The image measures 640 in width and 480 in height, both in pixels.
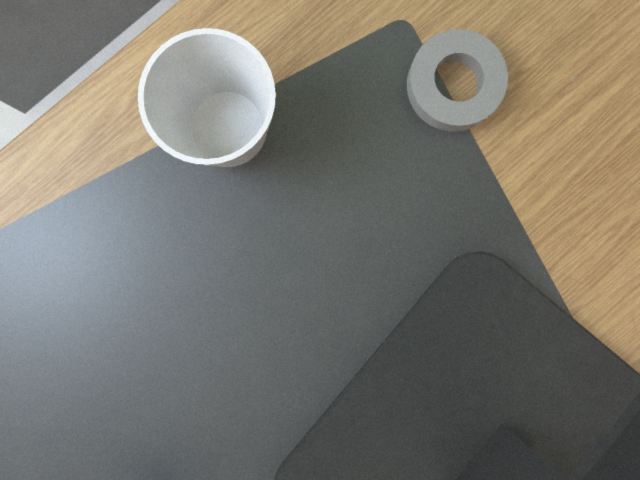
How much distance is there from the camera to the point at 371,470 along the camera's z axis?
17.30 inches

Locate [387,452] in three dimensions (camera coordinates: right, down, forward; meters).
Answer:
(0.043, 0.136, 0.440)

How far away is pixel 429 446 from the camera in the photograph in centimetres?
44.0

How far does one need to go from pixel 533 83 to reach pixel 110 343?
1.090 ft

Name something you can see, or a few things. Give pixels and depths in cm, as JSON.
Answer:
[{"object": "cup", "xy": [207, 98], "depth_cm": 45.7}]

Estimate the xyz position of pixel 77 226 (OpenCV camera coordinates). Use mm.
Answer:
(-162, -9, 458)

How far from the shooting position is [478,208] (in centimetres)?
45.7

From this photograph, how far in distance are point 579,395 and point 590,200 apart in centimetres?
12.8

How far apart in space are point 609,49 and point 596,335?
0.19 meters

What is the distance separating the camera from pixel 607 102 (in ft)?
1.51

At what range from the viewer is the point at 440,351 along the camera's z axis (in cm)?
44.3

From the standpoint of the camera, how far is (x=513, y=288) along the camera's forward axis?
1.459ft

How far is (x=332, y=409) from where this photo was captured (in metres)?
0.44

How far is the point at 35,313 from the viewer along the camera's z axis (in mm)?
455

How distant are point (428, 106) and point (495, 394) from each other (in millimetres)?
191
